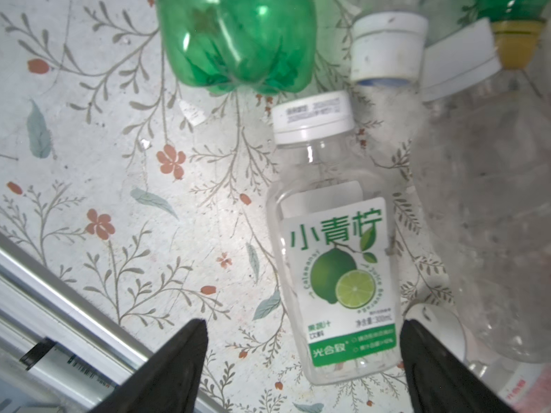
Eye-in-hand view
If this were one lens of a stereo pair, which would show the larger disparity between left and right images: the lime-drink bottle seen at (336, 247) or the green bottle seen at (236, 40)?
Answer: The green bottle.
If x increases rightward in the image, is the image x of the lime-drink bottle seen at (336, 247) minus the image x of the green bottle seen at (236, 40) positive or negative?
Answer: Positive.
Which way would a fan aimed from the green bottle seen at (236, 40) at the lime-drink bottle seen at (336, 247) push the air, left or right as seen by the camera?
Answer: Right.
